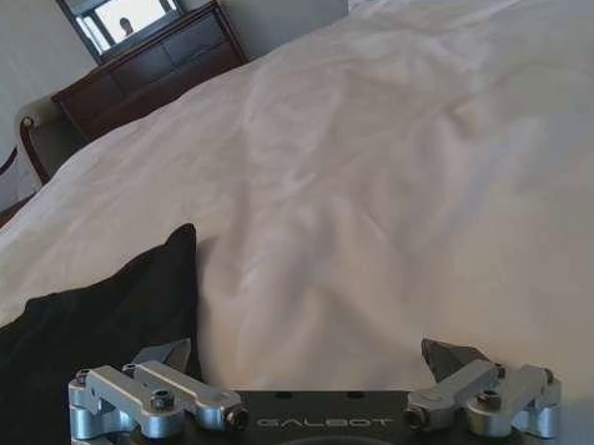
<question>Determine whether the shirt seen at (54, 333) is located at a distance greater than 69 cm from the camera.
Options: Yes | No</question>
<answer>No</answer>
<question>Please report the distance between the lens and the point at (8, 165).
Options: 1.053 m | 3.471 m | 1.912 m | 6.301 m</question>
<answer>3.471 m</answer>
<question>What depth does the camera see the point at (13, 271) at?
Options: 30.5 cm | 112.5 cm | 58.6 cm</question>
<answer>58.6 cm</answer>
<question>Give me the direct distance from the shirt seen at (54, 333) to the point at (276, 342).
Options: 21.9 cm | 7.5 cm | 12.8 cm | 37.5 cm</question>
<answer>21.9 cm</answer>
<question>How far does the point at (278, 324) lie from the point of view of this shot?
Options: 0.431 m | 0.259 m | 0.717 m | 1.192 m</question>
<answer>0.259 m</answer>
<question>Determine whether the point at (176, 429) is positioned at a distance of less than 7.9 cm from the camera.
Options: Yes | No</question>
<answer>No</answer>
